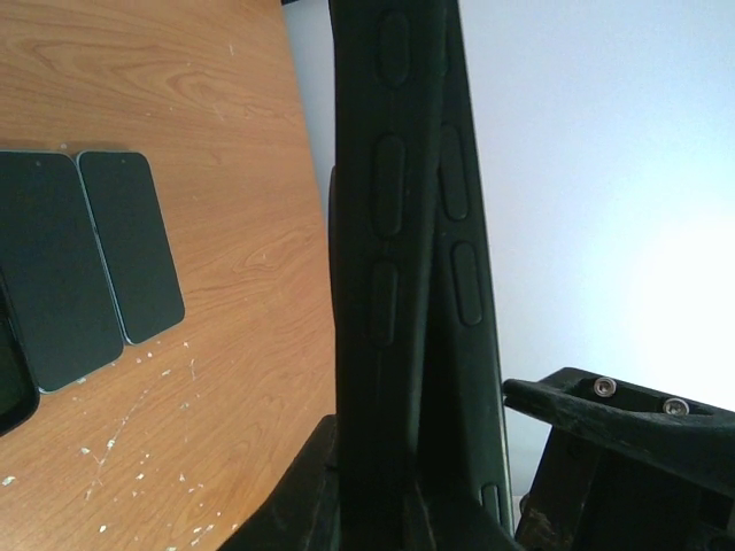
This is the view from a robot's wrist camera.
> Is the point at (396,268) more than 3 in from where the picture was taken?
Nope.
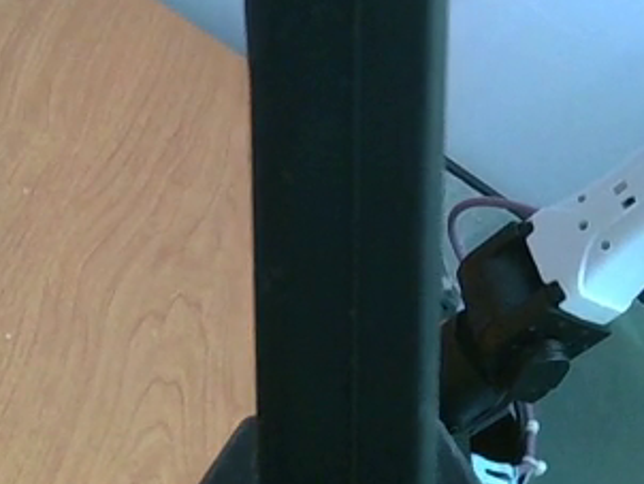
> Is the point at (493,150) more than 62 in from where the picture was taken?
Nope.
